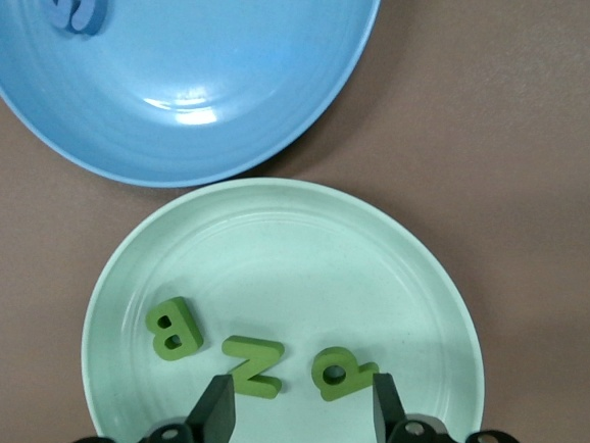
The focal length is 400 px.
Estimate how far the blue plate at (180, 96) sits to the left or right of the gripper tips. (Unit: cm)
Estimate: 6.4 centimetres to the left.
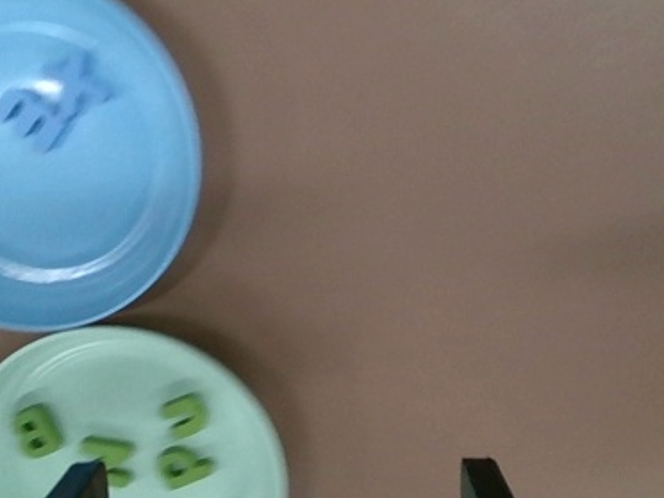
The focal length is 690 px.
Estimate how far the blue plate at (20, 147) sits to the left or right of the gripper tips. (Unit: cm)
Estimate: 16.3 centimetres to the left.
